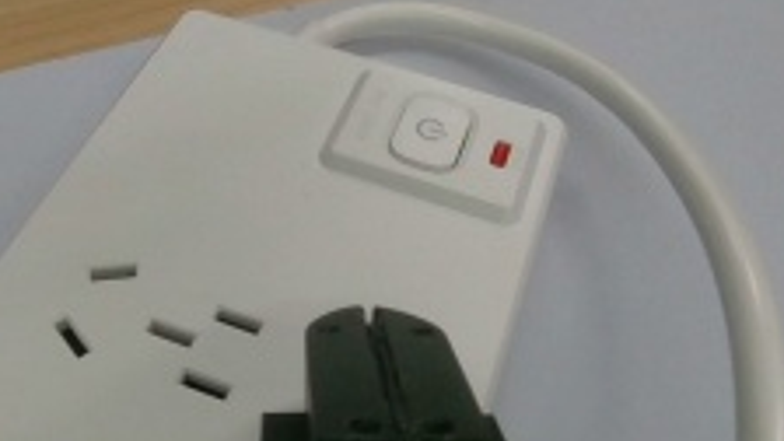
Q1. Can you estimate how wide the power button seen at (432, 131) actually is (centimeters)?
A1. 1.3 cm

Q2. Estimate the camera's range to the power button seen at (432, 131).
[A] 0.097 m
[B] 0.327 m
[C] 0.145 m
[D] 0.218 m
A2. [C] 0.145 m

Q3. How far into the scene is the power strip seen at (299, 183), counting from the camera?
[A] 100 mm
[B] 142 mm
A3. [B] 142 mm

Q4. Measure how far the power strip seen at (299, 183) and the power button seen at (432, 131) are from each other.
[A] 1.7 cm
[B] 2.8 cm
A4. [B] 2.8 cm

